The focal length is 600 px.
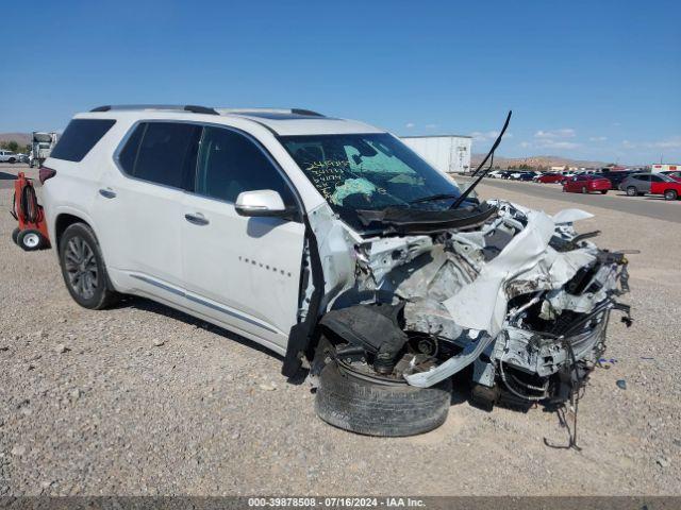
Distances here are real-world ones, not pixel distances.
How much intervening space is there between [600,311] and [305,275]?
1.92 meters

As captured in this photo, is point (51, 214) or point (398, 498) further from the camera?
point (51, 214)

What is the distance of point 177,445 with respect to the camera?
3.48 m

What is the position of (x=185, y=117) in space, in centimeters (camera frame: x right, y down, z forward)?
(-127, -113, 494)

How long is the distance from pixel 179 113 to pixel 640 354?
4.40 m

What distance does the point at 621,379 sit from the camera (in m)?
4.54

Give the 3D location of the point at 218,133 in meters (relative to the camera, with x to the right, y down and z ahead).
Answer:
(-0.93, -0.93, 4.60)

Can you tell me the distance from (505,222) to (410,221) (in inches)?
34.1

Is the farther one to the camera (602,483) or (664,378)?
(664,378)

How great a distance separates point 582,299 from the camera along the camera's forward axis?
385cm

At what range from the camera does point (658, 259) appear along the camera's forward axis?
10.4 m

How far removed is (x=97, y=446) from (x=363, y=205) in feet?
7.25

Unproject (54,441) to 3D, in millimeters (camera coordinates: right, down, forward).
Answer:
(-1645, 1075, 3467)

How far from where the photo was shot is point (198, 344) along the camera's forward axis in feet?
16.4

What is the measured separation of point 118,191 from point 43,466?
2510 millimetres

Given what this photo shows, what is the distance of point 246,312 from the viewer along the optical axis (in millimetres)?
4242

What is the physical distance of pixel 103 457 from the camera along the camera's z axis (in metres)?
3.34

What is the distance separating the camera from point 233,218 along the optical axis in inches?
165

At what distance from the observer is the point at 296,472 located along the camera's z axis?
3.27m

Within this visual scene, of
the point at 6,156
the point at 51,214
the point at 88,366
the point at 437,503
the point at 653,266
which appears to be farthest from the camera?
the point at 6,156

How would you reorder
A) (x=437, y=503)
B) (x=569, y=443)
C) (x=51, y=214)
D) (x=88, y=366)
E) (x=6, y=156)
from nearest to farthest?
(x=437, y=503), (x=569, y=443), (x=88, y=366), (x=51, y=214), (x=6, y=156)

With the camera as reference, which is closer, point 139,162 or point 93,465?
point 93,465

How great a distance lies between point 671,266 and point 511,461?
7.82 m
